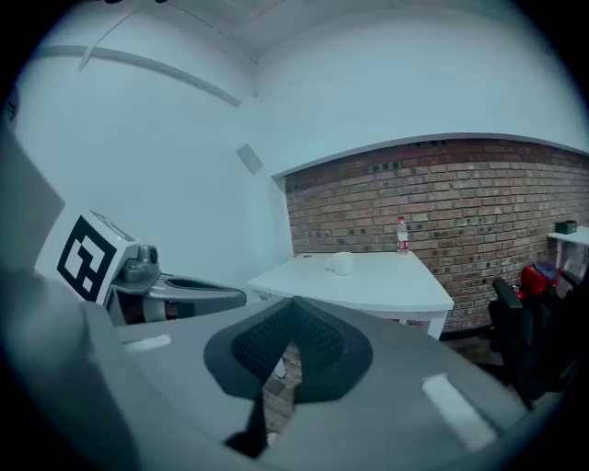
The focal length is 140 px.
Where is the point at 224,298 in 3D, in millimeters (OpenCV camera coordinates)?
(-72, 66, 125)

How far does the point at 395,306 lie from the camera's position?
31.2 centimetres

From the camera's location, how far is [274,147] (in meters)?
1.00

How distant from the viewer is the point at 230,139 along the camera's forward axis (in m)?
0.92

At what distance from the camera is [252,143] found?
1004mm

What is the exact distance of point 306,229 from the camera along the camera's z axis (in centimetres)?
111.0

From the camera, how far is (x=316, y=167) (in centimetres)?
101.2

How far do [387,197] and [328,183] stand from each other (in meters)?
0.43

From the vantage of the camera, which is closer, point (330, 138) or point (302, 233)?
point (330, 138)

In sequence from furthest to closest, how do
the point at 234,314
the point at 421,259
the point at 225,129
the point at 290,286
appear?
the point at 225,129 → the point at 421,259 → the point at 290,286 → the point at 234,314

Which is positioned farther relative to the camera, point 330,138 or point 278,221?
point 278,221

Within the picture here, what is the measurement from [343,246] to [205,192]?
3.304ft

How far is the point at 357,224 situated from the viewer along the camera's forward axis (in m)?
0.90

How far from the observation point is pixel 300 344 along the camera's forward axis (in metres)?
0.09

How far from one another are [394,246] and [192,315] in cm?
99.4

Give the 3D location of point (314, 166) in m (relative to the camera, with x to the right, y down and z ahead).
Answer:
(0.150, -0.521, 1.019)

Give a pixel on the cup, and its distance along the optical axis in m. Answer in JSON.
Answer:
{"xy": [341, 263], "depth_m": 0.589}

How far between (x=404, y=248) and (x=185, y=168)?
1397 mm
